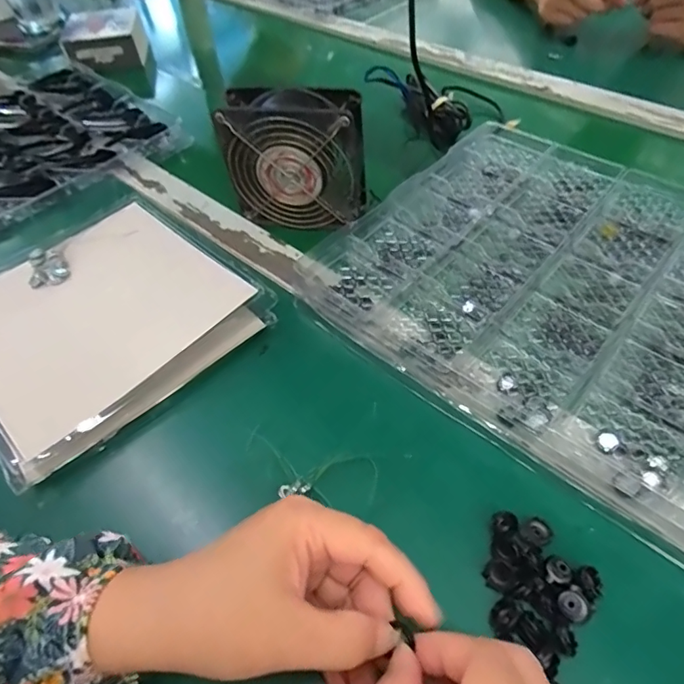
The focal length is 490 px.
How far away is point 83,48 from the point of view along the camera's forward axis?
736 mm

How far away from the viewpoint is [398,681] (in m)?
0.187

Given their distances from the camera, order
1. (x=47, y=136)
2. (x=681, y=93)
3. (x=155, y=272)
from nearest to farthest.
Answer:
(x=155, y=272) → (x=47, y=136) → (x=681, y=93)

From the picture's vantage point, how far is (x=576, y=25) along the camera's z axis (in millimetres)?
720

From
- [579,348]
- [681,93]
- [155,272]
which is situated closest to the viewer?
[579,348]

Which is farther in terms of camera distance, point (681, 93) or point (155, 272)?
point (681, 93)

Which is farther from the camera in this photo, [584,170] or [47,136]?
[47,136]

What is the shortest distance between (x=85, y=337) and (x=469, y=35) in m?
1.030

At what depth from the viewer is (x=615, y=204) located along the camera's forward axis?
1.454 ft

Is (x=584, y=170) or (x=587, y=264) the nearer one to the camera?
(x=587, y=264)

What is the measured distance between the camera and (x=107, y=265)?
432 mm

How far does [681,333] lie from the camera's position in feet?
1.158

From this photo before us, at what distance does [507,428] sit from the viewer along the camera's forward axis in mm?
320

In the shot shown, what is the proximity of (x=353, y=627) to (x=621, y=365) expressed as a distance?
0.251 metres

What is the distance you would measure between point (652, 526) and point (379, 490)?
0.158m

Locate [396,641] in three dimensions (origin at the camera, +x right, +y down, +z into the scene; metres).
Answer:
(0.023, 0.126, 0.204)

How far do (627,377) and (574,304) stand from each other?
0.242ft

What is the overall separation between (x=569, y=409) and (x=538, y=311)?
89 millimetres

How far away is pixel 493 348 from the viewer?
0.344 metres

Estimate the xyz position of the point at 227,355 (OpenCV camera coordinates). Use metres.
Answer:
(-0.088, 0.010, 0.373)

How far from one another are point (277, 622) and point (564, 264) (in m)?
0.346

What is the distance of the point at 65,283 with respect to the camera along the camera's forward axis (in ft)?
1.348

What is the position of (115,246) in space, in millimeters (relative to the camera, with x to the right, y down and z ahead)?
(-202, -85, 435)
